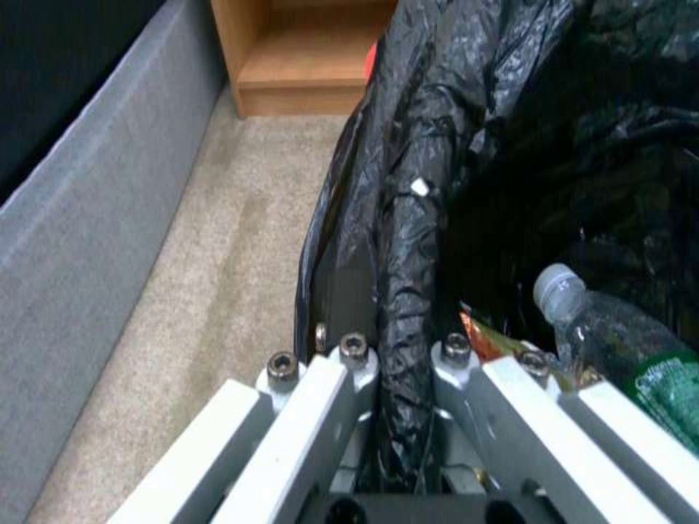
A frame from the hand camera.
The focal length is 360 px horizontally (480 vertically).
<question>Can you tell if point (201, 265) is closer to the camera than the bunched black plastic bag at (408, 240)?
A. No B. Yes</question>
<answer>A.</answer>
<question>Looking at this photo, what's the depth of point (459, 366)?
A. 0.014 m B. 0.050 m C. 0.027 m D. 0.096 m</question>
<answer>D.</answer>
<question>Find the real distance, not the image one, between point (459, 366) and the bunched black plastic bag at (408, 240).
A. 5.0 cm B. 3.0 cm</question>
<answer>B.</answer>
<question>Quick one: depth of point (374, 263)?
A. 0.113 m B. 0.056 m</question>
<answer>A.</answer>
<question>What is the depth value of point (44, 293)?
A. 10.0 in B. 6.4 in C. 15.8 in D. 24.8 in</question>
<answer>C.</answer>
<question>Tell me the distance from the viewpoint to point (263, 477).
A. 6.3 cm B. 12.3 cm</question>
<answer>A.</answer>
